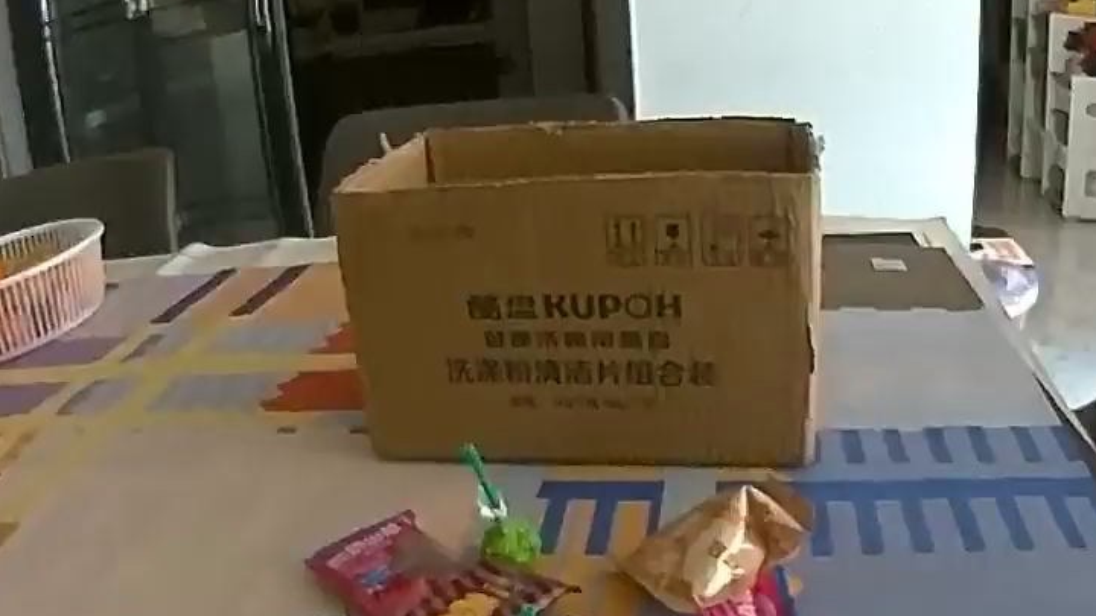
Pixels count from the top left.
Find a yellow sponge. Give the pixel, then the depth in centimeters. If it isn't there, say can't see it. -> can't see it
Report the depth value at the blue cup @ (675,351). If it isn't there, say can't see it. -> can't see it
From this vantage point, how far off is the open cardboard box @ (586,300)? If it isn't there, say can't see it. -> about 43.1 centimeters
